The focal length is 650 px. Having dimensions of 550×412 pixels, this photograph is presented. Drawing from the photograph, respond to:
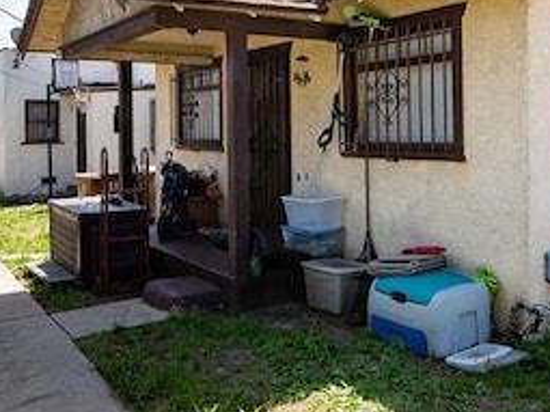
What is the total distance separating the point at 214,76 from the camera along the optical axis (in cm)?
1019

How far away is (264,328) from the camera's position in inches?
257

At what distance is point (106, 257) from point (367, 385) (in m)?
4.35

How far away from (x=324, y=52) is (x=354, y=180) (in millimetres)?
1658

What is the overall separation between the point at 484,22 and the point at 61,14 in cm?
664

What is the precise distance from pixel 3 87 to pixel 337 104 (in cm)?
1385

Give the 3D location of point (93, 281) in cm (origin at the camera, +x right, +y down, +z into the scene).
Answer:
(-224, 90, 860)

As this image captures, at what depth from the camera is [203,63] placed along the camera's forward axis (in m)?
10.4

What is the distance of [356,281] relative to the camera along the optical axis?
6854 millimetres

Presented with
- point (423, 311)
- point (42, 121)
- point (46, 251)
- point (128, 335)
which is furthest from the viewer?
point (42, 121)

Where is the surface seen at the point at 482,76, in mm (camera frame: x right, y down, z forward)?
(1958, -1225, 5866)

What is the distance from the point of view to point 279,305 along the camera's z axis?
24.4ft

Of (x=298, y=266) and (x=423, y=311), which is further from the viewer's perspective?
(x=298, y=266)

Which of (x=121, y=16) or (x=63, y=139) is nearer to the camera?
(x=121, y=16)

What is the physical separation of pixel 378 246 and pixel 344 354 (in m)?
1.83

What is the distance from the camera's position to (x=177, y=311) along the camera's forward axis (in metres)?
7.14

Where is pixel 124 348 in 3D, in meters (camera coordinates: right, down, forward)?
(-1.32, 1.23, 6.18)

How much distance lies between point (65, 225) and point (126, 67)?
9.60ft

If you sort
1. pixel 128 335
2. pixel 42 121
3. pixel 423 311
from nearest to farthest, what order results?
pixel 423 311
pixel 128 335
pixel 42 121

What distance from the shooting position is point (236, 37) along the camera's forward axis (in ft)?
21.8

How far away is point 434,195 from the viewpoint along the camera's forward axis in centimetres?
654

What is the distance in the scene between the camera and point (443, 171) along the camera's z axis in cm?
641

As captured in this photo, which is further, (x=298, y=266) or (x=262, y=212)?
(x=262, y=212)
